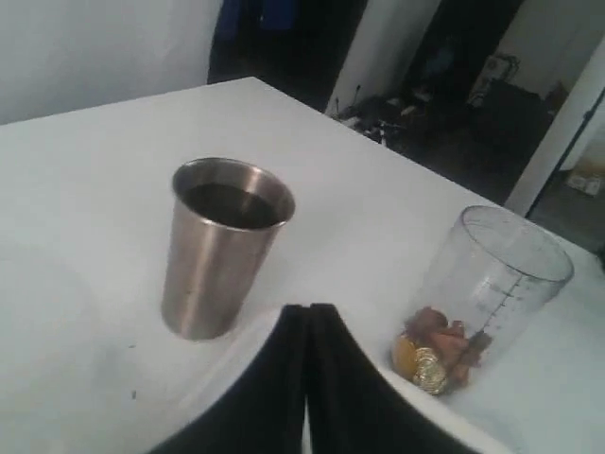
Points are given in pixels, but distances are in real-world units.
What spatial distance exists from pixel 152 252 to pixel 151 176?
13.4 centimetres

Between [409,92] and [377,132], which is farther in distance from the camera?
[409,92]

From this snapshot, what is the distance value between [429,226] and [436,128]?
2.813 m

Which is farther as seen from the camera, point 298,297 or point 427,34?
point 427,34

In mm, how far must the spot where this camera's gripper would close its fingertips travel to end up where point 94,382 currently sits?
256

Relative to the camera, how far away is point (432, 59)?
3.346 metres

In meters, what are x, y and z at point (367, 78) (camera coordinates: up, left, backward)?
(0.783, -0.406, -2.871)

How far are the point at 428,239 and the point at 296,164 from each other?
0.704ft

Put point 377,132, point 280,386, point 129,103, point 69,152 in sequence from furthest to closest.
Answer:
point 377,132 → point 129,103 → point 69,152 → point 280,386

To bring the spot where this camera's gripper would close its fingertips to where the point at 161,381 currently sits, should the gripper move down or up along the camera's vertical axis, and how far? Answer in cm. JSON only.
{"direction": "down", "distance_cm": 9.1}

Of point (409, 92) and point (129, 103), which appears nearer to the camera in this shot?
point (129, 103)

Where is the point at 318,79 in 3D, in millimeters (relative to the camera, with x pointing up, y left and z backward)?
(673, -90, -2483)

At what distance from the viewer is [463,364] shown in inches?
14.75

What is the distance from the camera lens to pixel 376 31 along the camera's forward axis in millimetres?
2630

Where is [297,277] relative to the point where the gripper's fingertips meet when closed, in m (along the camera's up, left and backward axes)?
(-0.040, 0.006, -0.345)

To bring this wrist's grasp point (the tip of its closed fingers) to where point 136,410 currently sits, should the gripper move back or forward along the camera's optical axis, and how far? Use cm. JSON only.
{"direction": "forward", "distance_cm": 18.9}

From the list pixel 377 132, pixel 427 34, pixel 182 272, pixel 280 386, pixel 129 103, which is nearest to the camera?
pixel 280 386

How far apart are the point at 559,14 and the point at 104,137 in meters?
3.440

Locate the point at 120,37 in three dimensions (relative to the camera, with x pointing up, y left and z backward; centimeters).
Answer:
(23.0, 24.6, -63.9)

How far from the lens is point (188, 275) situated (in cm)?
33.6

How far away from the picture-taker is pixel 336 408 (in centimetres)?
7.2

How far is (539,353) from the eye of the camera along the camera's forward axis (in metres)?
0.477

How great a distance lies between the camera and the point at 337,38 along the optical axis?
2.430 meters

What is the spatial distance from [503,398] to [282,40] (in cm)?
191.1

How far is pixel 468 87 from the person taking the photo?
3.485 m

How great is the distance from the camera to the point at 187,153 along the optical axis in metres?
0.608

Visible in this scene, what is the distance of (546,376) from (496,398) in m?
0.077
